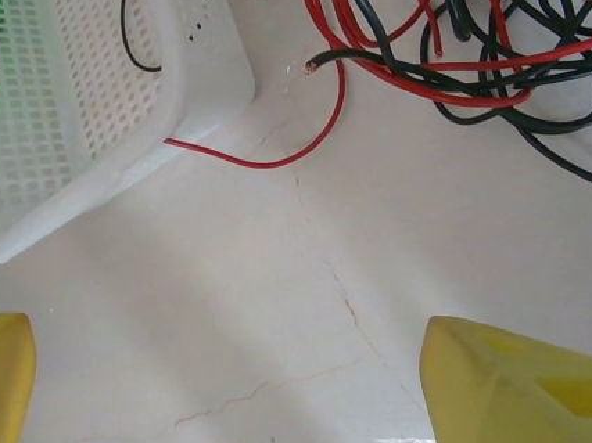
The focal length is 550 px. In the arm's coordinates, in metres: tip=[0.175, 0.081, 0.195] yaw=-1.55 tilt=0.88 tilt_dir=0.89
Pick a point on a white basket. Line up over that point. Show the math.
White basket: at (197, 22)
Going straight down, the gripper lands at: (526, 245)
Gap right in the image ≈ -0.142 m
Gap up in the image ≈ 0.110 m
Image right, in the arm's axes = (cos(yaw), sin(yaw)) = (cos(-1.55), sin(-1.55)) = (0.021, -1.000)
Image up, in the arm's axes = (-sin(yaw), cos(yaw)) = (1.000, 0.021)
Move = gap right * image right + gap up * image up = -0.142 * (0.021, -1.000) + 0.110 * (1.000, 0.021) = (0.107, 0.144) m
New position = tip + move = (0.175, 0.081) + (0.107, 0.144) = (0.282, 0.225) m
Distance to move = sqrt(0.107^2 + 0.144^2) = 0.179 m
Lined up before the move (within 0.02 m)? 0.179 >= 0.02, so no
